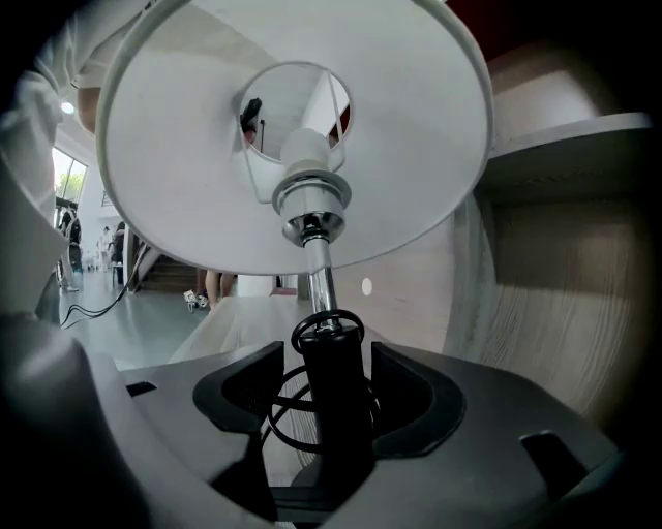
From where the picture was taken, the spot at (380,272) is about 0.386 m away.
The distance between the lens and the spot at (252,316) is 0.471 m.
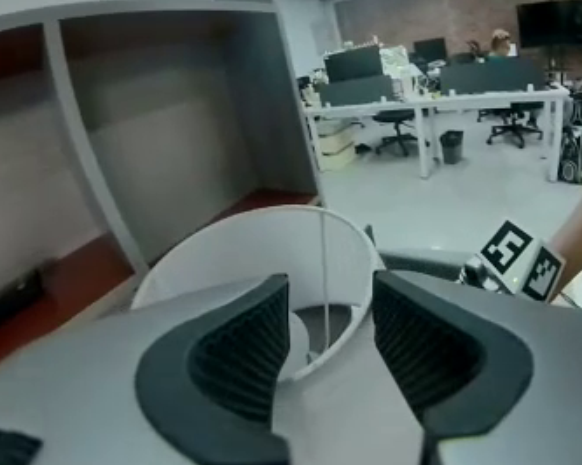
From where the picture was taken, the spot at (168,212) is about 0.367 m away.
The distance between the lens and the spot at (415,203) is 2.123 m.
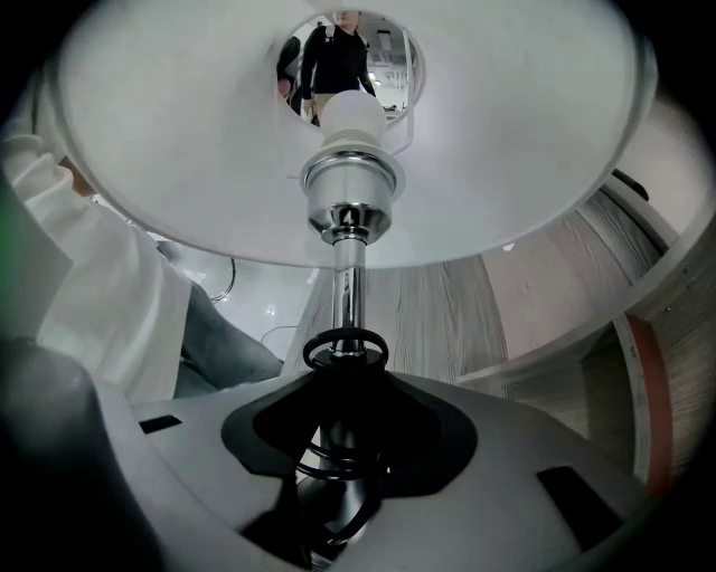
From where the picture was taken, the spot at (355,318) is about 0.093 m away.
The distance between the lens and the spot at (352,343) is 0.088 m.
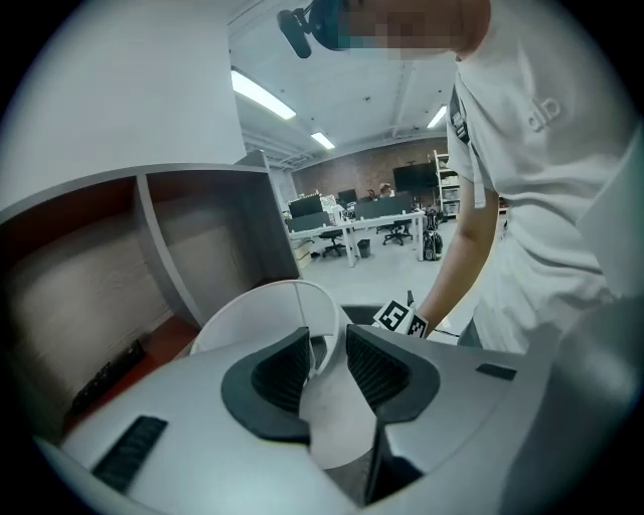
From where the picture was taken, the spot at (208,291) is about 0.284 m away.
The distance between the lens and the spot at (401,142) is 3.978 m.
